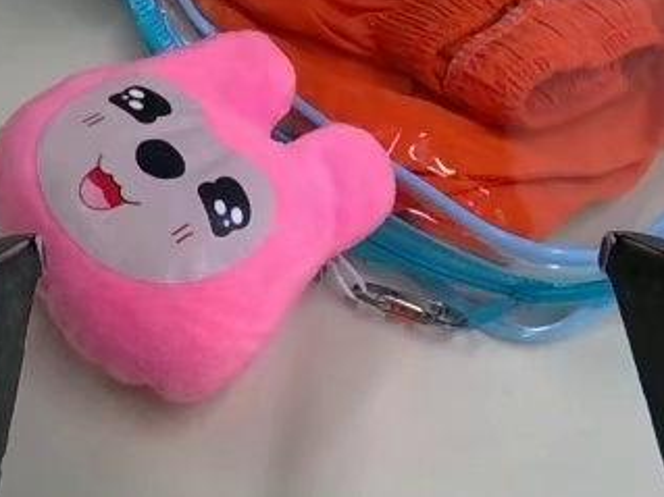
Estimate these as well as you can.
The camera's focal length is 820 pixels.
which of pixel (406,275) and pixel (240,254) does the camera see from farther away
Pixel (406,275).
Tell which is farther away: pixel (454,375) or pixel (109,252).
Pixel (454,375).
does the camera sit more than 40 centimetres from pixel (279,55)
No.
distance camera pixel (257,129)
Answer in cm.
About 21.0 centimetres.
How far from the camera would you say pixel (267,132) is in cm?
About 22.0 centimetres.
